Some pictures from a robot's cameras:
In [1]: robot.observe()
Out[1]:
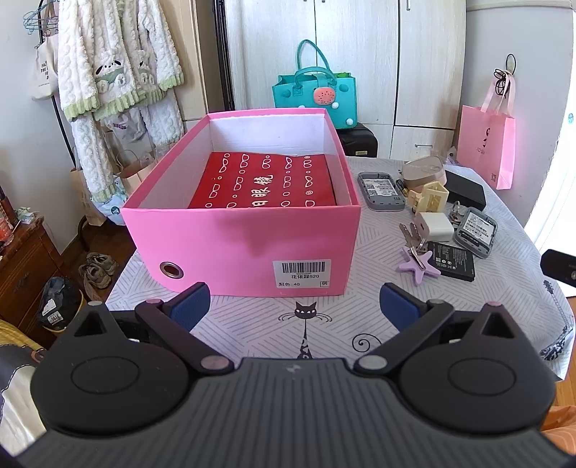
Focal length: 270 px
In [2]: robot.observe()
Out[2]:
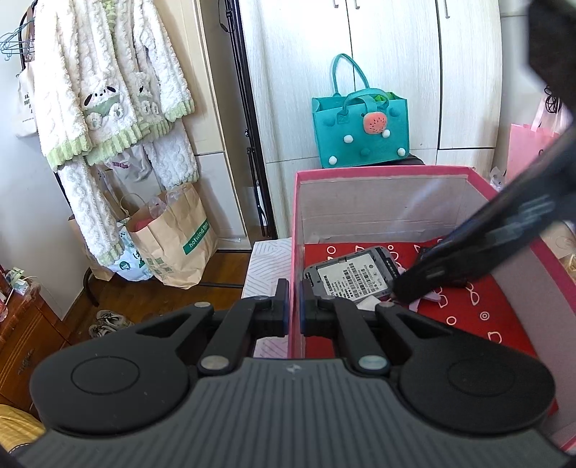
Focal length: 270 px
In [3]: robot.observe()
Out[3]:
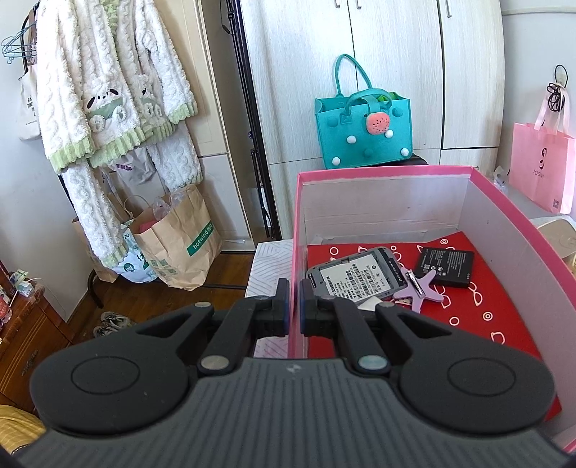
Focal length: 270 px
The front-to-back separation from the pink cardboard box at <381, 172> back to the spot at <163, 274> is 67.2 centimeters.
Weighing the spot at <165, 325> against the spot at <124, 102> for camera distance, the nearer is the spot at <165, 325>.
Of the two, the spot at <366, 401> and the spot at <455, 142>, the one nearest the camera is the spot at <366, 401>.
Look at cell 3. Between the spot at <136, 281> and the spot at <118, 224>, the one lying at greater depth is the spot at <136, 281>.
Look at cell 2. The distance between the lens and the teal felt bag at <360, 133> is 74.4 centimeters.
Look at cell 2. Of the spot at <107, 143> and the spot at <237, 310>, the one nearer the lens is the spot at <237, 310>.
